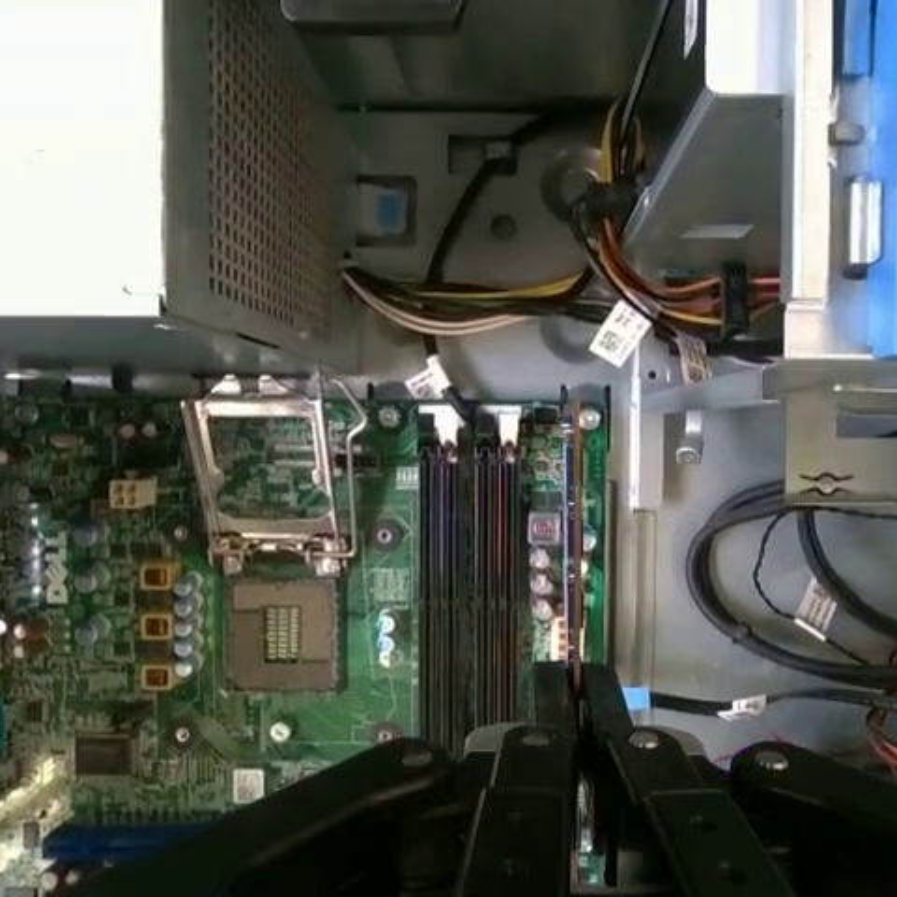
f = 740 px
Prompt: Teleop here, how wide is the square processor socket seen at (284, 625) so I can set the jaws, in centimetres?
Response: 4.0 cm

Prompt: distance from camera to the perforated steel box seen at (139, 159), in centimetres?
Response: 12.3 cm

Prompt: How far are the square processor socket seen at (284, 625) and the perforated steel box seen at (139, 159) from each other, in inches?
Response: 7.3 in

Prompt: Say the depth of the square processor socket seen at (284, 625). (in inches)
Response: 10.6 in

